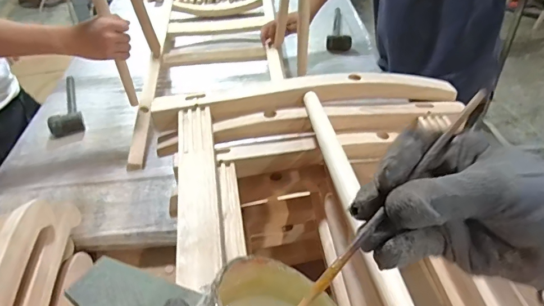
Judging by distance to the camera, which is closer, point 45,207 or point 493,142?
point 45,207

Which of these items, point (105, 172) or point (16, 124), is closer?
point (105, 172)

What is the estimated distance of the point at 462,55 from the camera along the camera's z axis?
3.447 feet

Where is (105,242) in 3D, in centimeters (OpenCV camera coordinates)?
(-32.7, 17.6, 81.1)

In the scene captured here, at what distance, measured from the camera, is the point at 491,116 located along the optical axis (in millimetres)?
2434

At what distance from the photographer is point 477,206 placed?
0.674 feet

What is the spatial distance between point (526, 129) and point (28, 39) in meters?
2.43

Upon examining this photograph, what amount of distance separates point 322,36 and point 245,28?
295 millimetres

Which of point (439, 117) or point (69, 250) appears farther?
point (69, 250)

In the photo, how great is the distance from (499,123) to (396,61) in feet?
5.41

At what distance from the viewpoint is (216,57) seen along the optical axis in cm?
124.5

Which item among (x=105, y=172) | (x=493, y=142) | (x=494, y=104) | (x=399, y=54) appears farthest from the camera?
(x=494, y=104)

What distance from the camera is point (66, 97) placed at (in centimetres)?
122.1

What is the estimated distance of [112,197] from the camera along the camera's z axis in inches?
34.06

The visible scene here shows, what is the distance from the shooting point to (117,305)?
0.22 meters

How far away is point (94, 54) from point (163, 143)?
405 millimetres

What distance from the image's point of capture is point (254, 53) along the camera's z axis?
1234 mm

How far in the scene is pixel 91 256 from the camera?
2.638ft

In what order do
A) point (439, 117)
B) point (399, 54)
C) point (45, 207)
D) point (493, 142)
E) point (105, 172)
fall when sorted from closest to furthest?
point (439, 117) → point (45, 207) → point (105, 172) → point (399, 54) → point (493, 142)

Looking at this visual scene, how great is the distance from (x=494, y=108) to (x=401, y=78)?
2149 mm

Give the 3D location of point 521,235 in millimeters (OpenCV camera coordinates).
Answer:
(124, 41, 205)

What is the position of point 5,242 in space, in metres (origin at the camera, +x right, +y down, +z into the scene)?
(-0.387, 0.129, 0.597)

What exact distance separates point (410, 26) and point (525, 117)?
5.834 feet
